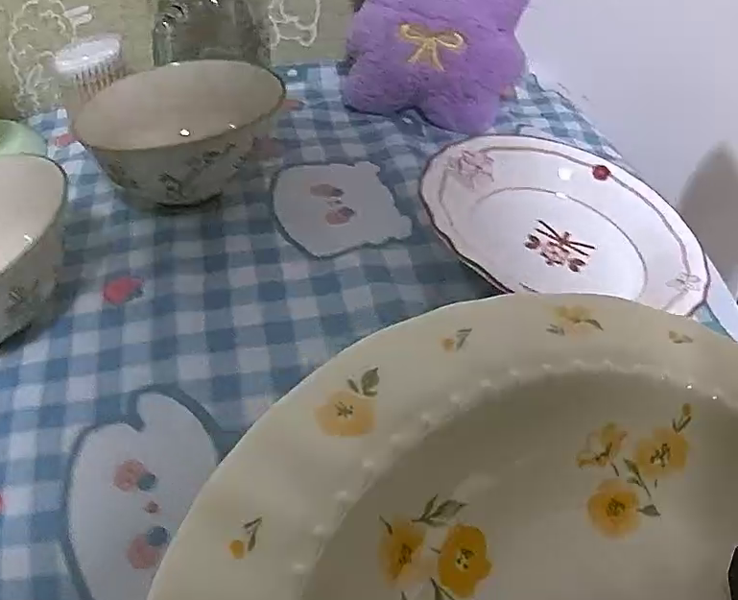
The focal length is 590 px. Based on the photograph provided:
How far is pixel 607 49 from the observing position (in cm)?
54.9

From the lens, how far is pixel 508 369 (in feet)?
0.42

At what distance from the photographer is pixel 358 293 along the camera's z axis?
0.31 meters

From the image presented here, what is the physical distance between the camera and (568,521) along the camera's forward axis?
0.13 m

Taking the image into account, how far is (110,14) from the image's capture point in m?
0.43

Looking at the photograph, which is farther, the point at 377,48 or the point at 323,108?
the point at 323,108

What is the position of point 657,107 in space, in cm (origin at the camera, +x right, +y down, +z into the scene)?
(33.1, -24.5, 60.9)

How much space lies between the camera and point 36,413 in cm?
24.8

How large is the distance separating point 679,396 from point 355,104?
37.5 cm

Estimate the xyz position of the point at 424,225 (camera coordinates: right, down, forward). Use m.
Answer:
(0.033, -0.046, 0.354)

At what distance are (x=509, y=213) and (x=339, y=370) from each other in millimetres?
269

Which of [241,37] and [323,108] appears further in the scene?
[323,108]

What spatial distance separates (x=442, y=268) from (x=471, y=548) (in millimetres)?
223

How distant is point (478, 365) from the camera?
129 mm

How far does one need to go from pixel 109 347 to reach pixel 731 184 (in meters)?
0.80

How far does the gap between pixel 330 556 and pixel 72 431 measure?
0.19 metres

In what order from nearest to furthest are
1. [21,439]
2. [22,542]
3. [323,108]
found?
[22,542] < [21,439] < [323,108]

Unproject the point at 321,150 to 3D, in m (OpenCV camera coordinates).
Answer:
(-0.032, -0.108, 0.411)

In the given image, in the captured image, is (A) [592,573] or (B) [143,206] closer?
(A) [592,573]

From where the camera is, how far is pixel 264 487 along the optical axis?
0.10m

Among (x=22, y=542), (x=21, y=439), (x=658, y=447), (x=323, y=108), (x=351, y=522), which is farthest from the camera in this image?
(x=323, y=108)

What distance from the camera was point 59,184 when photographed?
265 mm

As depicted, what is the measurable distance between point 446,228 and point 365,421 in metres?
0.20
